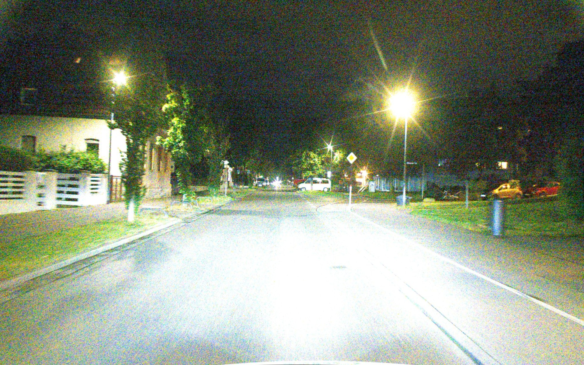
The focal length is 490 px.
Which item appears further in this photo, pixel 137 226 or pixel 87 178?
pixel 87 178

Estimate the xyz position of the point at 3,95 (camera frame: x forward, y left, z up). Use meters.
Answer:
(29.02, 17.33, 4.76)

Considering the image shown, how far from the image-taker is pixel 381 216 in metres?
22.1

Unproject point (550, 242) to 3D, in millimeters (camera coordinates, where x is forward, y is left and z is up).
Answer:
(13124, -6796, -1614)

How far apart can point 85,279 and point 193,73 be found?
17436mm

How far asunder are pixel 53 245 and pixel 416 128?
42.1m

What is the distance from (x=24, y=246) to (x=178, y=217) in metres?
9.57

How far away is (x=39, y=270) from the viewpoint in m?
7.81

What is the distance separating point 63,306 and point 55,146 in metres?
25.8

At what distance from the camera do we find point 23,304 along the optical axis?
19.8 ft

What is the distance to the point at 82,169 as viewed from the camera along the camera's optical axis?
77.2 feet

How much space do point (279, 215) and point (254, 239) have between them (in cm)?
956

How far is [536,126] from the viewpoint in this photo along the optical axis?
54627mm

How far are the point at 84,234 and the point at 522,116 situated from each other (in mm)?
45890

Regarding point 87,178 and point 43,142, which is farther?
point 43,142

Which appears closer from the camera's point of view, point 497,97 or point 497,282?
point 497,282

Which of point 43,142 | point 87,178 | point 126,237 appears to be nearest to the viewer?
point 126,237

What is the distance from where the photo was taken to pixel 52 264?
8.29 meters

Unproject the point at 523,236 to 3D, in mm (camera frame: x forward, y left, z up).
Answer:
(14463, -6682, -1601)

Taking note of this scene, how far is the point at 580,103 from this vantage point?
2075cm

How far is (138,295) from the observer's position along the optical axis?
6494 mm

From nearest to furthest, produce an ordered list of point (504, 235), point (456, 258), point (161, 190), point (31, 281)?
point (31, 281)
point (456, 258)
point (504, 235)
point (161, 190)

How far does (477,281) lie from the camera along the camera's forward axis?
25.2 feet
